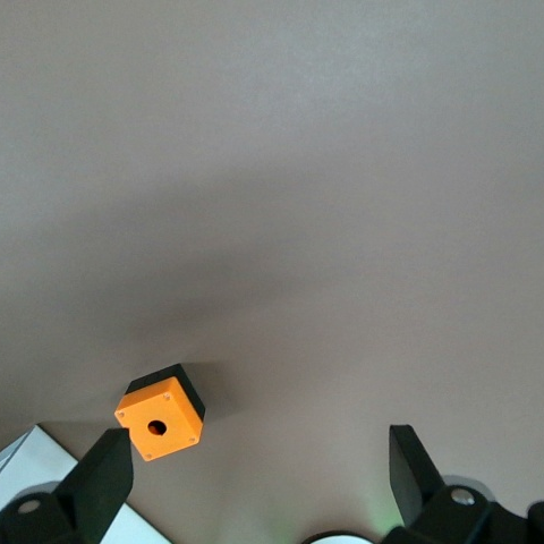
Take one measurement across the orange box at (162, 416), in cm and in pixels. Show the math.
Actual size ≈ 9.8 cm
Edge pixels: (143, 377), (179, 449)
Size in the image = √((179 − 143)² + (449 − 377)²) = 80 px
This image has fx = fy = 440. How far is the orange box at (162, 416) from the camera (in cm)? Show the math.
Distance from the camera = focal length × actual size / size in the image = 440 × 9.8 / 80 = 53.9 cm
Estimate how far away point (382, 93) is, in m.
0.455
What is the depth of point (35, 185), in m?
0.474
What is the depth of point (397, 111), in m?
0.462
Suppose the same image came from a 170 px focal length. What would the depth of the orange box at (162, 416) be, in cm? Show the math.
Distance from the camera = focal length × actual size / size in the image = 170 × 9.8 / 80 = 20.8 cm
